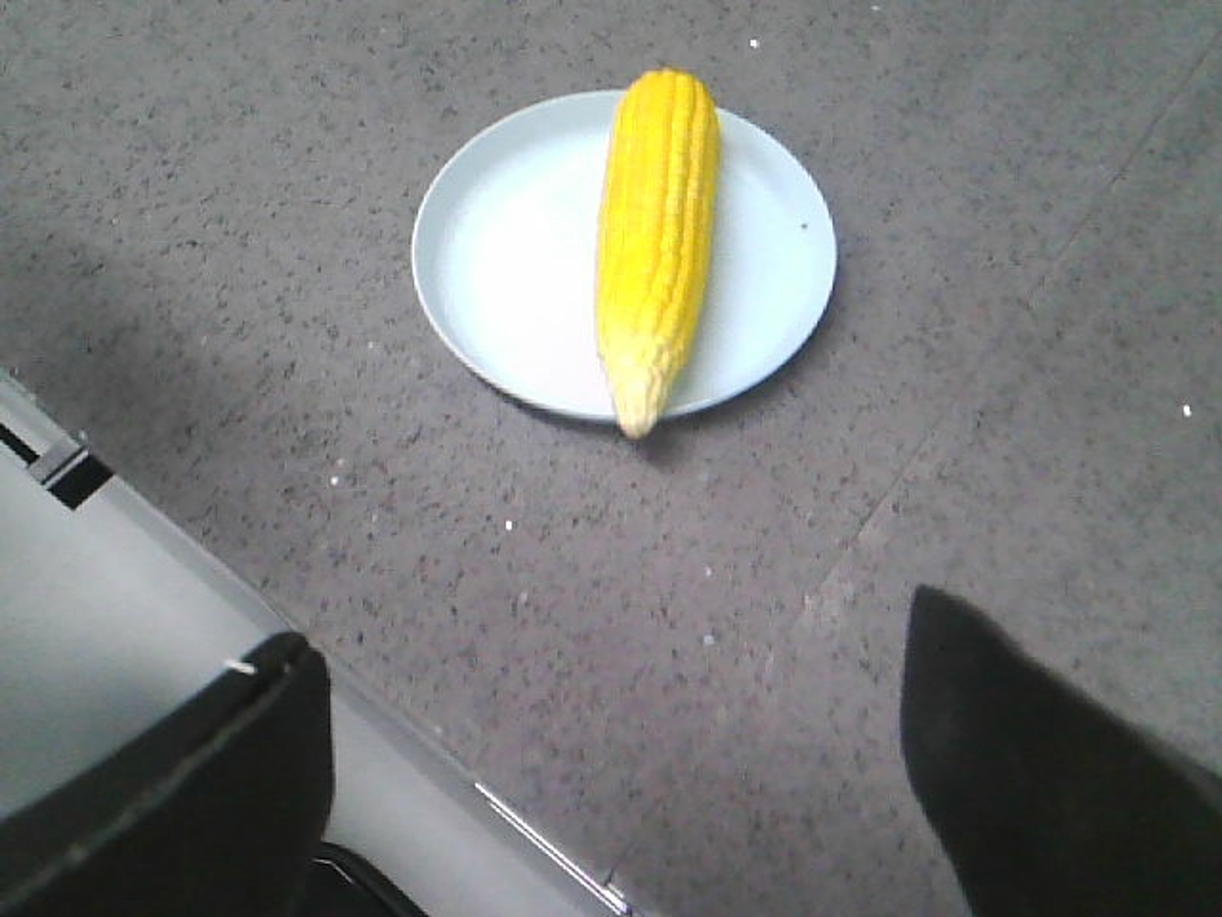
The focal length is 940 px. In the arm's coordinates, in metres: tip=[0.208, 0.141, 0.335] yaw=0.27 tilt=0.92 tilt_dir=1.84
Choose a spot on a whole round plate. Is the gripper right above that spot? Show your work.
Whole round plate: pixel (506, 220)
Where the gripper would land: (633, 901)
Error right in the picture ~ -0.050 m
Error up in the picture ~ 0.283 m
Picture right, in the arm's axes = (cos(yaw), sin(yaw)) = (cos(0.27), sin(0.27)) = (0.964, 0.267)
Picture up, in the arm's axes = (-sin(yaw), cos(yaw)) = (-0.267, 0.964)
Move = error right * picture right + error up * picture up = -0.050 * (0.964, 0.267) + 0.283 * (-0.267, 0.964) = (-0.124, 0.259) m
Goal = tip + move = (0.208, 0.141) + (-0.124, 0.259) = (0.084, 0.400) m
Distance to move = sqrt((-0.124)**2 + 0.259**2) = 0.287 m
Lined up (within 0.02 m)? 0.287 >= 0.02, so no
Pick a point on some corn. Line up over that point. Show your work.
Corn: pixel (659, 190)
Where the gripper would land: (633, 901)
Error right in the picture ~ 0.018 m
Error up in the picture ~ 0.252 m
Picture right, in the arm's axes = (cos(yaw), sin(yaw)) = (cos(0.27), sin(0.27)) = (0.964, 0.267)
Picture up, in the arm's axes = (-sin(yaw), cos(yaw)) = (-0.267, 0.964)
Move = error right * picture right + error up * picture up = 0.018 * (0.964, 0.267) + 0.252 * (-0.267, 0.964) = (-0.050, 0.248) m
Goal = tip + move = (0.208, 0.141) + (-0.050, 0.248) = (0.158, 0.389) m
Distance to move = sqrt((-0.050)**2 + 0.248**2) = 0.253 m
Lined up before moving (within 0.02 m)? 0.253 >= 0.02, so no
